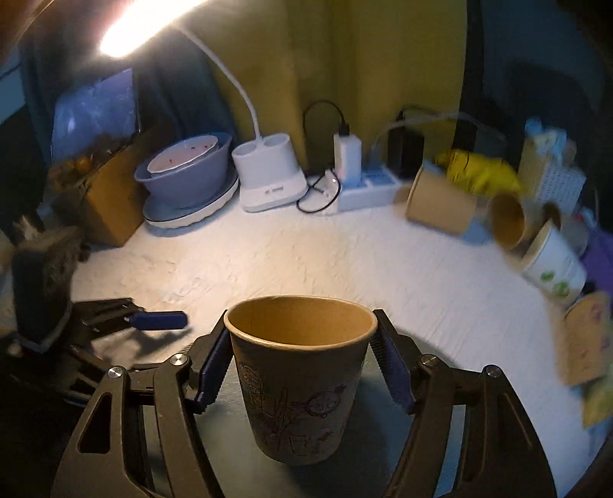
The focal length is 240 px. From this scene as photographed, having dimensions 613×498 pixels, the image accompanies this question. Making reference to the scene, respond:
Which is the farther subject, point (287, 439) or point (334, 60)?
point (334, 60)

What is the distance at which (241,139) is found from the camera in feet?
1.124

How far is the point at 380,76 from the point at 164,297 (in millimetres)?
374

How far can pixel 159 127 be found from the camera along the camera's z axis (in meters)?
0.347

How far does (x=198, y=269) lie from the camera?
0.846ft

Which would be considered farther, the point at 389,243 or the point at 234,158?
the point at 234,158

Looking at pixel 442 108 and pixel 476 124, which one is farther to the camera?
pixel 476 124

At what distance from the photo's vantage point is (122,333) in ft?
0.655

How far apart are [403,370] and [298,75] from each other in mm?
333

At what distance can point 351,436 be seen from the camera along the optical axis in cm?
12.6

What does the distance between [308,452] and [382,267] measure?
0.615ft

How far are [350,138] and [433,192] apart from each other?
0.411 feet

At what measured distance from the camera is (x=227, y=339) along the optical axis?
0.314ft

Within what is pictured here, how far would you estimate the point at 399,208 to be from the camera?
29.6 centimetres

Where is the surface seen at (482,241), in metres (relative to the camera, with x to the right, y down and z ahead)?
(0.224, -0.012, 0.235)

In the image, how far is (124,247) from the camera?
0.306 meters

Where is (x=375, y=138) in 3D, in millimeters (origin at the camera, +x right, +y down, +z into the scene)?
(101, -158, 295)

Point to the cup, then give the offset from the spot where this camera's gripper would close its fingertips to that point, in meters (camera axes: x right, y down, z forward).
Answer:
(301, 377), offset (-0.002, 0.008, -0.055)
